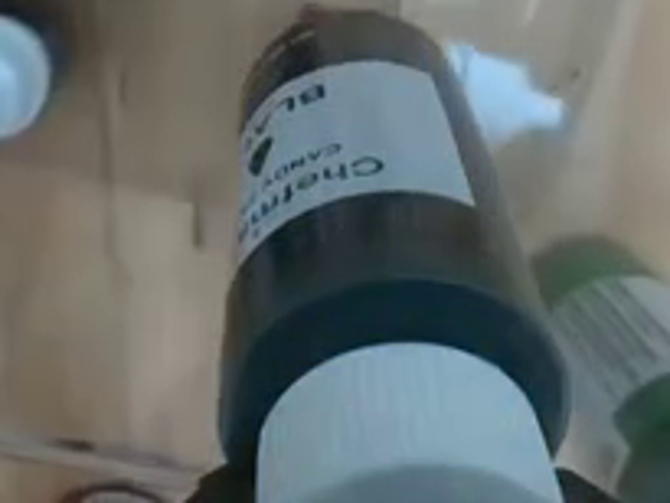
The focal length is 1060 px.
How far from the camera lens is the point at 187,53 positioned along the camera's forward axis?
0.195m

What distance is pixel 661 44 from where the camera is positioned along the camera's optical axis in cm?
20.4

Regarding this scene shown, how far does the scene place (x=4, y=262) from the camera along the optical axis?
0.205m

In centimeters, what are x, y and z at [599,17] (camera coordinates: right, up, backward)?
(4.9, 4.3, -20.1)

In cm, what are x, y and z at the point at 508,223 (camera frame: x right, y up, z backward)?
(1.9, 0.3, -11.8)

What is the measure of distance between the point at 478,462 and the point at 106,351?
14.3 centimetres

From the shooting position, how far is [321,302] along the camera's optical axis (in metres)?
0.096

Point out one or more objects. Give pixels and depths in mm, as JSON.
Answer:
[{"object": "dark food coloring bottle", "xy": [357, 223], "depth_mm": 106}]

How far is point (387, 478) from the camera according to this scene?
0.082 m

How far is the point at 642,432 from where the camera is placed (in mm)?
158

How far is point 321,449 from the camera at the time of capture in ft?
0.280

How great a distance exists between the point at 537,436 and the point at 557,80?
12.5 cm

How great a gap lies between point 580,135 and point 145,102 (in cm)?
8.3

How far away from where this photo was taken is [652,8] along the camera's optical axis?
20.2 centimetres
